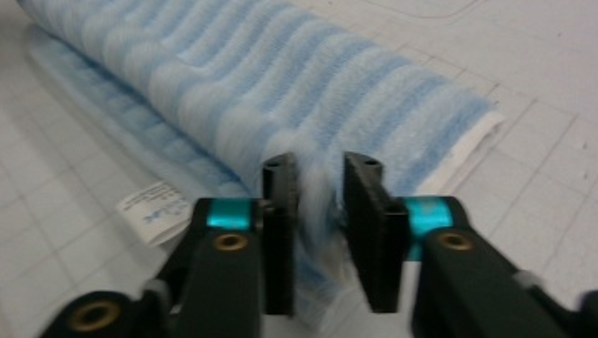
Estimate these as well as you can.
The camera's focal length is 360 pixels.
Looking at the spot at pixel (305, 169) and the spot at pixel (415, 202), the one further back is the spot at pixel (305, 169).
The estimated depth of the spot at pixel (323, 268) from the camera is 4 inches.
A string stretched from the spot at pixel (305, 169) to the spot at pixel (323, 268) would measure 1 inch.
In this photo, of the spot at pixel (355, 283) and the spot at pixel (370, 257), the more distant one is the spot at pixel (355, 283).
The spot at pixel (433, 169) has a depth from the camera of 5 inches.
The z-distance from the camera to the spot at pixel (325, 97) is 5 inches.
